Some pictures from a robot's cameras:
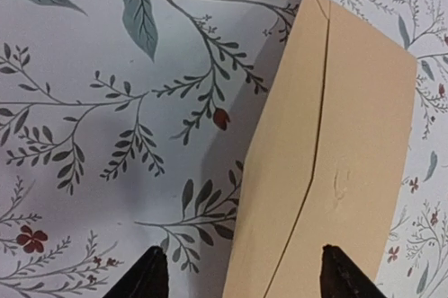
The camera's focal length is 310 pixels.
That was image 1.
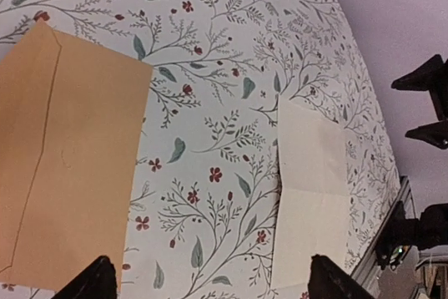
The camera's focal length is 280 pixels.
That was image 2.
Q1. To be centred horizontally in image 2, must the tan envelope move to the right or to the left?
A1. Right

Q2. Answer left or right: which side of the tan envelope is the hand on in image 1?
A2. Left

